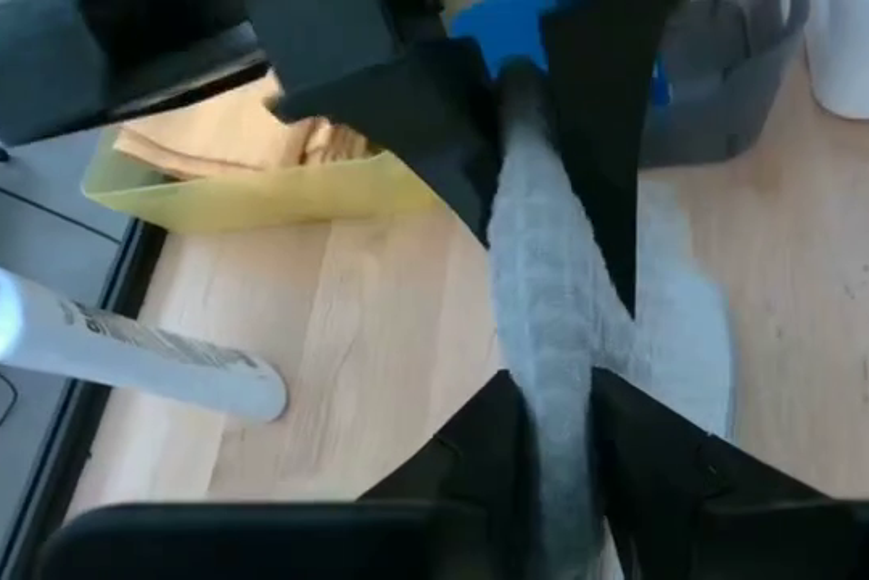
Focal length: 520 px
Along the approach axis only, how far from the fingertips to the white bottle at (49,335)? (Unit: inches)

3.4 in

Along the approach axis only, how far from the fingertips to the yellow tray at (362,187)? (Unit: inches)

8.7 in

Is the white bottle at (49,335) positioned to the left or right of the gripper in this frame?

Left

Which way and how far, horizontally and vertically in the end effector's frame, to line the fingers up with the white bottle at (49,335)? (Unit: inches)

Left by 7.4 in / down by 1.1 in

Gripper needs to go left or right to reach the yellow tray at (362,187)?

Left

